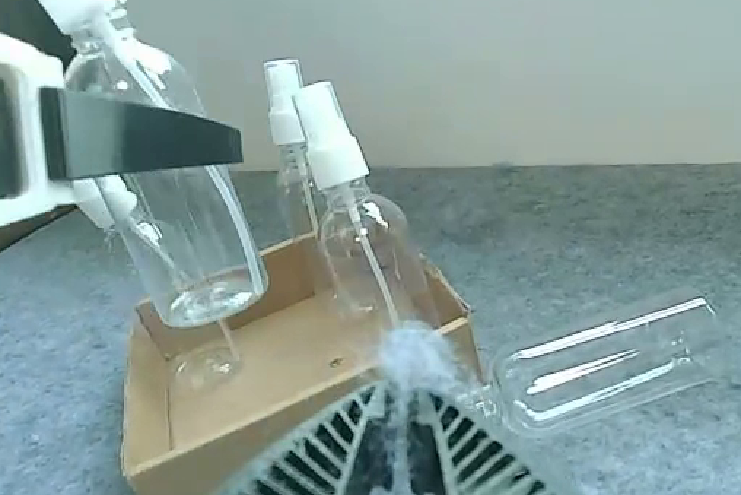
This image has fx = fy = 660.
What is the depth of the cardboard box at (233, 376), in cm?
34.9
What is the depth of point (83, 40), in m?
0.20
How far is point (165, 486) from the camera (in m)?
0.26
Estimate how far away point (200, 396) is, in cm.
35.6
